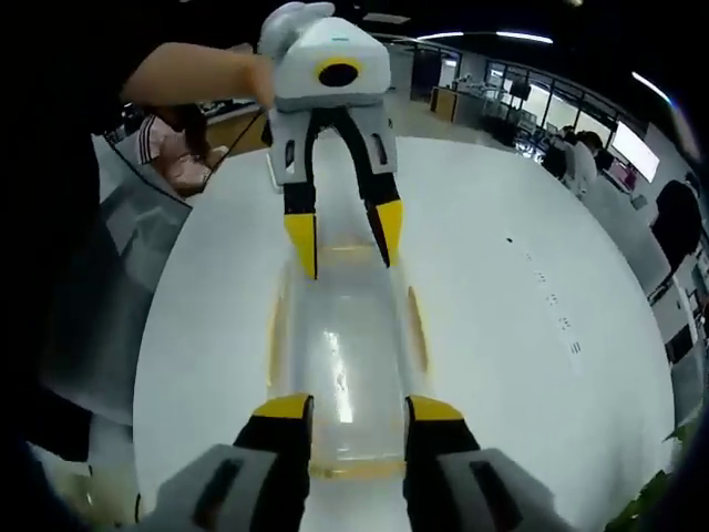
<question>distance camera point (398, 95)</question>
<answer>4277 mm</answer>
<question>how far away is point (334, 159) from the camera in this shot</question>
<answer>494 mm</answer>
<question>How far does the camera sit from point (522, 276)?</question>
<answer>286 mm</answer>
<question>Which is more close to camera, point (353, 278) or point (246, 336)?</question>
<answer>point (246, 336)</answer>
